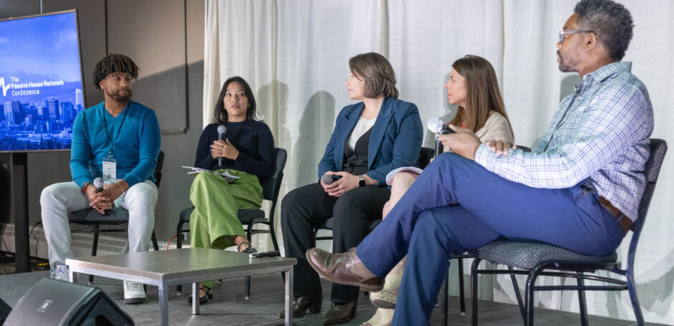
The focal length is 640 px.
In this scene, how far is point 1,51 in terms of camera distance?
4599 mm

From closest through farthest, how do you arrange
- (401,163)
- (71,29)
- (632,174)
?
1. (632,174)
2. (401,163)
3. (71,29)

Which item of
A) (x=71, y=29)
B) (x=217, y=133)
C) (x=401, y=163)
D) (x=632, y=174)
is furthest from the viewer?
(x=71, y=29)

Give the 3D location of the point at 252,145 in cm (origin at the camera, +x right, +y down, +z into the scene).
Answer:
(-47, -10, 358)

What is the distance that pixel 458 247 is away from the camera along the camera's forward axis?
187cm

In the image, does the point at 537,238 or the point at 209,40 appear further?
the point at 209,40

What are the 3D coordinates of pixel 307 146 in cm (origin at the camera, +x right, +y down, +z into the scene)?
(-20, -11, 426)

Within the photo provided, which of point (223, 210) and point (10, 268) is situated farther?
point (10, 268)

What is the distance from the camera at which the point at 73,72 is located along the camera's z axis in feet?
14.4

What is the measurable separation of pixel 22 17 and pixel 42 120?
759 mm

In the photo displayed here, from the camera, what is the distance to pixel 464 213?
6.18ft

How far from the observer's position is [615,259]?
176 centimetres

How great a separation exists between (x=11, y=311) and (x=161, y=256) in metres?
0.94

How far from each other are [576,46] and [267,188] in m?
2.07

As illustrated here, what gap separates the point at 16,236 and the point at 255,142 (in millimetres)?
1895

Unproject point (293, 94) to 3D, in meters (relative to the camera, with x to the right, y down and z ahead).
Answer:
(-0.29, -0.47, 4.35)

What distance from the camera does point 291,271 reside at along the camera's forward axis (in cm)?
251

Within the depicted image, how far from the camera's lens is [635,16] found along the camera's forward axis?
2.81 meters

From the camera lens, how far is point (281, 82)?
443 centimetres

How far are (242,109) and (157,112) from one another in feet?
5.64

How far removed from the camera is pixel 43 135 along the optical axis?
14.6 feet

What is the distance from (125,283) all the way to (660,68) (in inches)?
105
